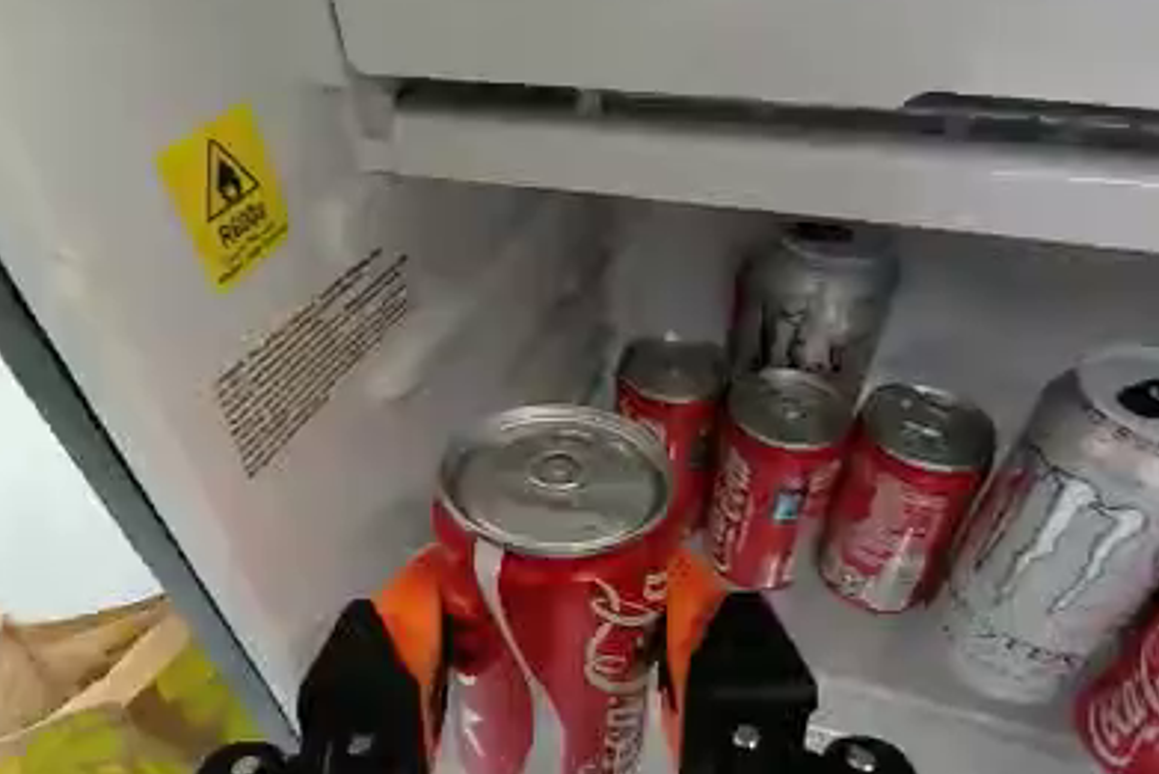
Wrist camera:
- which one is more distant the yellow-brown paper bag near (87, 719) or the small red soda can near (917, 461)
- the yellow-brown paper bag
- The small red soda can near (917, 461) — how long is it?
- 10.5 centimetres
